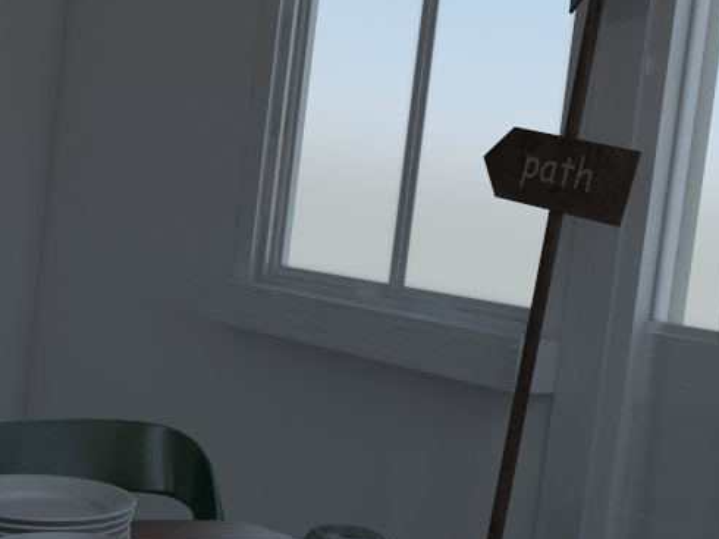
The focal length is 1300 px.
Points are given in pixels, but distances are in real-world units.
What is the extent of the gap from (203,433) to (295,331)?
818 millimetres

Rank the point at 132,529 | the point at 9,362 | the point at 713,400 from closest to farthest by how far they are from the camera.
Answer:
the point at 132,529, the point at 713,400, the point at 9,362

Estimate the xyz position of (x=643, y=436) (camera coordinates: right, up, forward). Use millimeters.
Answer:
(685, -404, 3087)

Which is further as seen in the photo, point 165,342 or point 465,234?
point 165,342

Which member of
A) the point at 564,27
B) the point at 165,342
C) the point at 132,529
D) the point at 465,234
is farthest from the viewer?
the point at 165,342

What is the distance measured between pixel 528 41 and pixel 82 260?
236cm

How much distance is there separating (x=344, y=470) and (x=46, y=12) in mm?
2541

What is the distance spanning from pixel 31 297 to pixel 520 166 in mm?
2962

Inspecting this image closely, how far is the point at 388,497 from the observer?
3719 mm

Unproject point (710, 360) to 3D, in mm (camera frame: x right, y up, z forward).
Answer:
(813, -210, 2953)

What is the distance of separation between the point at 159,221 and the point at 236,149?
52cm

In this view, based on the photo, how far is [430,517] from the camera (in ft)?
11.7

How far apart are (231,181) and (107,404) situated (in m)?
1.09

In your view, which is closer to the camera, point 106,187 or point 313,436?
point 313,436

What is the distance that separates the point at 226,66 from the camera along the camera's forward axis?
4.52 metres

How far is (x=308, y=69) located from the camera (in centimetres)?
426

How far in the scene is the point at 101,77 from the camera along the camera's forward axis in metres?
5.18

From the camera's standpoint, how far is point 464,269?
3.63 m

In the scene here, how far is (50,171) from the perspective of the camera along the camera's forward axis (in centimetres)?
546

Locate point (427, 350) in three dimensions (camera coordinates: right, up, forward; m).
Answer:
(0.18, -0.21, 3.39)

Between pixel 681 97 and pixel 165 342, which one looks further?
pixel 165 342

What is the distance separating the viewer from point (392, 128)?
3.92 m

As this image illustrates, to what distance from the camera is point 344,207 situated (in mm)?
4069
